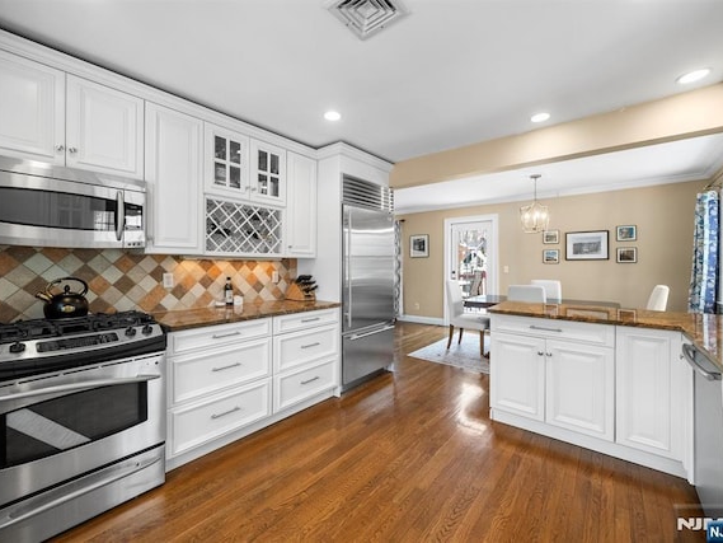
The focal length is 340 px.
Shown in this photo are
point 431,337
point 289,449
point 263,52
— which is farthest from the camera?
point 431,337

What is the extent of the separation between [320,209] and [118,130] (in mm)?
1768

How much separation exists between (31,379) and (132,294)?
100cm

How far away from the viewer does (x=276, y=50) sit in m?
1.87

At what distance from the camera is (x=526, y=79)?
219 cm

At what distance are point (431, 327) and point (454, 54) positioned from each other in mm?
5272

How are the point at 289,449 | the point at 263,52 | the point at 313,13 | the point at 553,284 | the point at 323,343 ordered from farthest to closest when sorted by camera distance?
the point at 553,284 → the point at 323,343 → the point at 289,449 → the point at 263,52 → the point at 313,13

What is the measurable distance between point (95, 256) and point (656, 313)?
3.89 meters

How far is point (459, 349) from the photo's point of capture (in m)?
4.93

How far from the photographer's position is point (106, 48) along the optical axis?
1824mm

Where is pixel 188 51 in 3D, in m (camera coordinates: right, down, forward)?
(-0.98, -1.24, 1.87)

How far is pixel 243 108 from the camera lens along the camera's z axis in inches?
100

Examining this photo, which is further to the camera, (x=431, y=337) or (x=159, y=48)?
(x=431, y=337)

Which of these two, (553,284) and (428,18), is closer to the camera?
(428,18)

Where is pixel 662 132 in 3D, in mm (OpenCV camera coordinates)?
(2122, -979, 2478)

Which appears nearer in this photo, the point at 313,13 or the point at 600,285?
the point at 313,13

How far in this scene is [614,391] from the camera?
2.23 meters

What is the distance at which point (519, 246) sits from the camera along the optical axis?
19.8 ft

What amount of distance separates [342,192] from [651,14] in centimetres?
229

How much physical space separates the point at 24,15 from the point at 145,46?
1.65ft

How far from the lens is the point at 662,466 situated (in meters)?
2.11

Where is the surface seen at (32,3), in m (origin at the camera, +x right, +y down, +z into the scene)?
(-1.52, -1.24, 1.50)

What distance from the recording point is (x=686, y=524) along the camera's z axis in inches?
66.1
